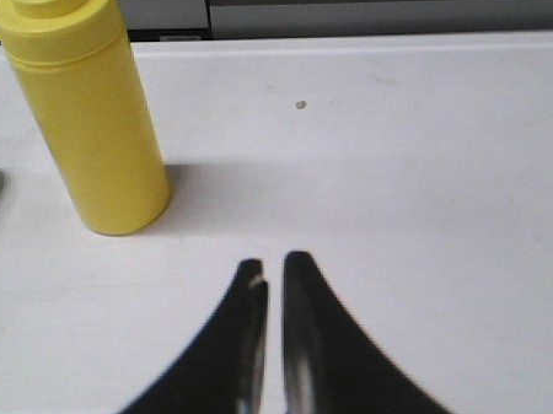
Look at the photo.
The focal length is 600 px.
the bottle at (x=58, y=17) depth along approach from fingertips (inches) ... 7.7
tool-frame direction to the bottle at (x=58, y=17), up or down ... up
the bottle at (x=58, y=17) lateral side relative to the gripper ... left
